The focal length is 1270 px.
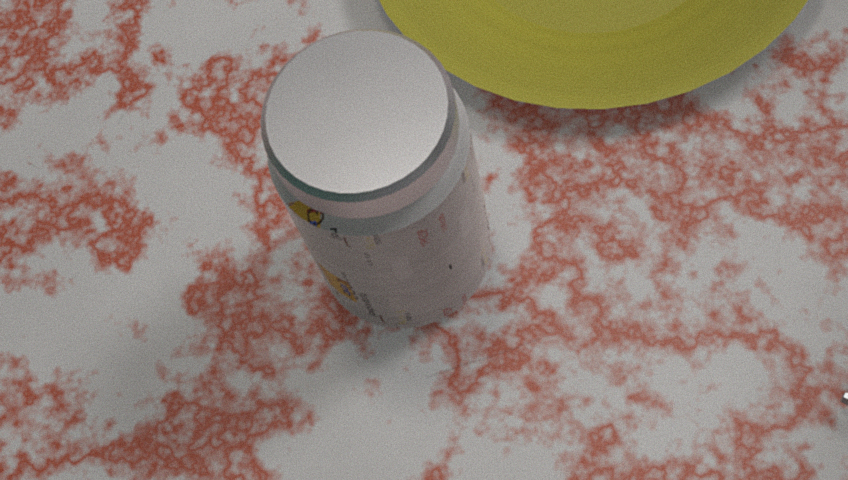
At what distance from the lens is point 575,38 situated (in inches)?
19.23

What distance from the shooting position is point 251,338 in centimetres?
46.2

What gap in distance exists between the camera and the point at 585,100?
465 millimetres

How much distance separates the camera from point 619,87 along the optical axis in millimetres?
467

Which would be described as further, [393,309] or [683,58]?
[683,58]

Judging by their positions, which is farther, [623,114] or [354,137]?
[623,114]

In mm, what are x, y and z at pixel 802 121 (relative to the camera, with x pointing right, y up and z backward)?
(139, 44, -468)

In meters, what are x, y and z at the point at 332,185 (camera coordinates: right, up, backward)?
(-0.026, 0.015, -0.361)

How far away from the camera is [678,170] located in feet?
1.532

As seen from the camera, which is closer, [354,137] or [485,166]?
[354,137]

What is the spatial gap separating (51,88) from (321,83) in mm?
188

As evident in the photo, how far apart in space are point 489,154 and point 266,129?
12.9cm

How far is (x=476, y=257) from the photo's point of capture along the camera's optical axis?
43.3cm

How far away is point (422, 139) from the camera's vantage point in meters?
0.363

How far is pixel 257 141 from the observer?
1.624 feet

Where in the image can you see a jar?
(379, 175)

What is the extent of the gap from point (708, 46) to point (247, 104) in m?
0.179

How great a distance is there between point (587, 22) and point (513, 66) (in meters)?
0.038
